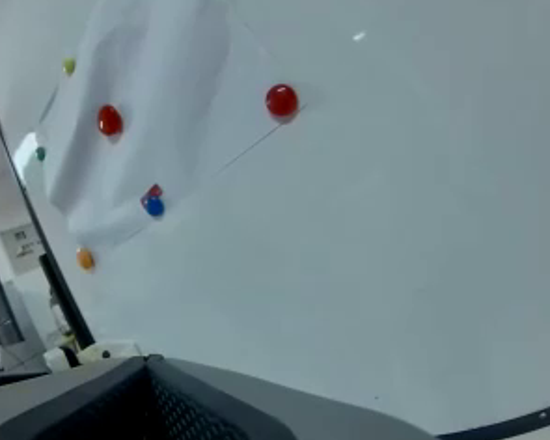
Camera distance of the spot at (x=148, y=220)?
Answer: 24.7 centimeters
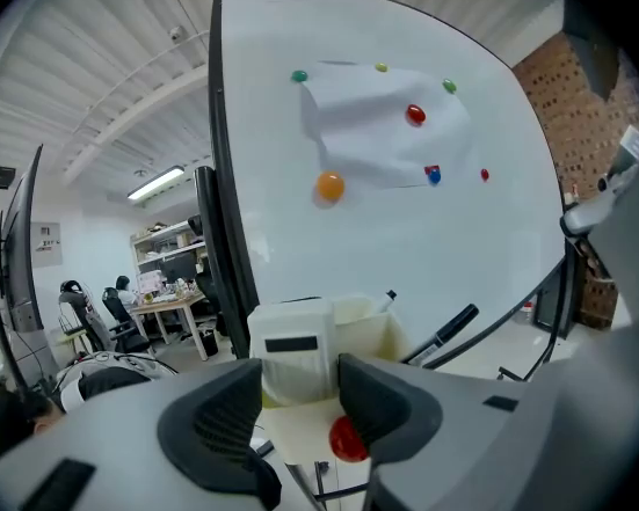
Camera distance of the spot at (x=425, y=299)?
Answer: 22.1 centimeters
